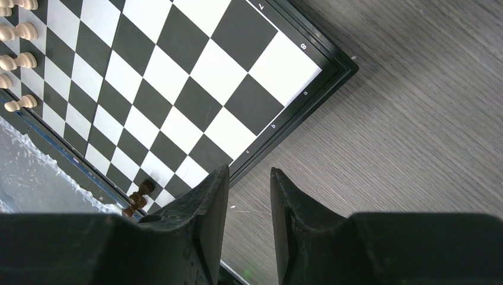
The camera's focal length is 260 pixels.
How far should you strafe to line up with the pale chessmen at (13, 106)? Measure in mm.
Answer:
275 millimetres left.
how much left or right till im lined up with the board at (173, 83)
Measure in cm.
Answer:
Best guess: 6.3 centimetres left.
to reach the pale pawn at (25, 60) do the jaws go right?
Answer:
No.
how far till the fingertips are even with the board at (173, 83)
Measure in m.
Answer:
Still 0.089 metres.
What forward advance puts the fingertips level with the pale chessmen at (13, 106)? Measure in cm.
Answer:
Something like 13.7 centimetres.
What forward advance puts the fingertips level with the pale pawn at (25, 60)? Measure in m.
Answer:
Approximately 0.155 metres.
